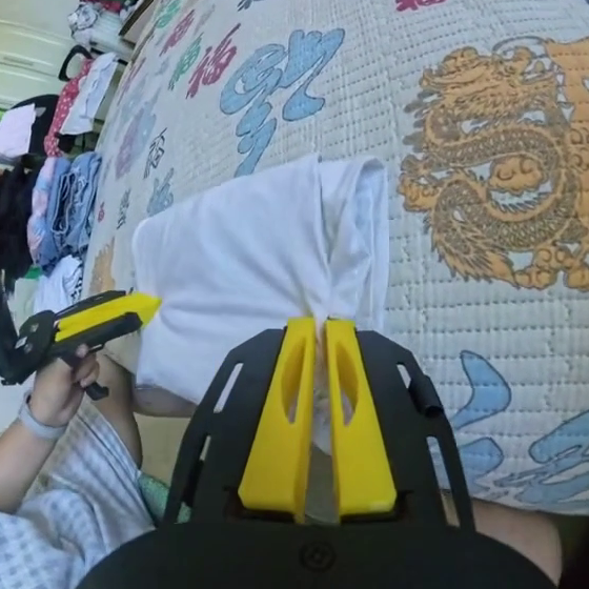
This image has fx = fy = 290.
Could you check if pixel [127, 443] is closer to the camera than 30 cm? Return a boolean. False
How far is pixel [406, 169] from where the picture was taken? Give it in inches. It's roughly 5.7 in from the lens.
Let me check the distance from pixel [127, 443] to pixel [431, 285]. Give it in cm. They're about 51.6 cm apart.
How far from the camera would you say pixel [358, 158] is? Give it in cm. 15.6 cm.
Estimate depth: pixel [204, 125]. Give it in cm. Somewhere near 28.6 cm.
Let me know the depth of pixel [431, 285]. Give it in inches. Pixel [431, 285] sits about 5.1 in away.
